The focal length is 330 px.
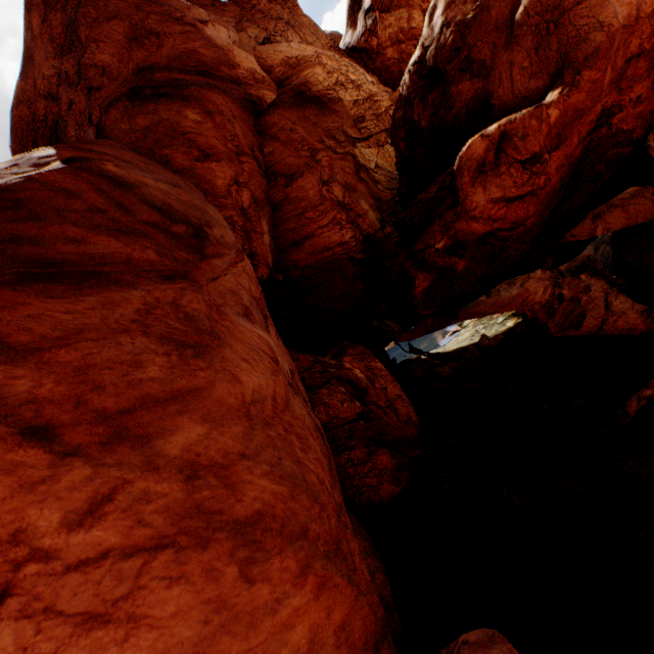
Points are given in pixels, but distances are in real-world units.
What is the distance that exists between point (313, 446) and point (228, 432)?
7.94ft

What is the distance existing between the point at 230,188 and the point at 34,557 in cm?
1474

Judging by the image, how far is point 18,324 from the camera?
6027 mm

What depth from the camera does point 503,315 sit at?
4338cm

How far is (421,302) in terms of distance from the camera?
15836mm

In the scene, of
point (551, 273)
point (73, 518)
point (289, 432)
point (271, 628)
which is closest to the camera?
point (73, 518)

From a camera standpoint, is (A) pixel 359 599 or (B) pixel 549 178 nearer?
(A) pixel 359 599

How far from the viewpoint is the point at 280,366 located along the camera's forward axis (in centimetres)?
941

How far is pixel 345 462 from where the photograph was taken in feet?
42.1

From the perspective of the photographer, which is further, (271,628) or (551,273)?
(551,273)

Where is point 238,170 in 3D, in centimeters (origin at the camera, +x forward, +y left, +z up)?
(1600, 432, 768)

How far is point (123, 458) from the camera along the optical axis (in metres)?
5.92

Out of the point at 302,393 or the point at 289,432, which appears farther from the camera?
the point at 302,393

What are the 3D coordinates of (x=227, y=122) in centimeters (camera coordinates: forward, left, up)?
(1600, 488, 1002)

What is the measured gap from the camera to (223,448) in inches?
268

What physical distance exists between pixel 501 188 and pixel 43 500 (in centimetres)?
1461

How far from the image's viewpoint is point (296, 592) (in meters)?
6.05

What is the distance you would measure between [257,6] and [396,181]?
18.9m

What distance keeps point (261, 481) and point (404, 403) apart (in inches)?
394

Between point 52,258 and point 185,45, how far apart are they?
15.7m

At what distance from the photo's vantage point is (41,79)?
20969mm

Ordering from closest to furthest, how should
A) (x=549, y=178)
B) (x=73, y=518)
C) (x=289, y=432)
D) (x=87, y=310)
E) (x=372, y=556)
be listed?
(x=73, y=518), (x=87, y=310), (x=289, y=432), (x=372, y=556), (x=549, y=178)

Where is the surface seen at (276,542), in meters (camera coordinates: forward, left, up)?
(6.11, 0.94, -4.02)
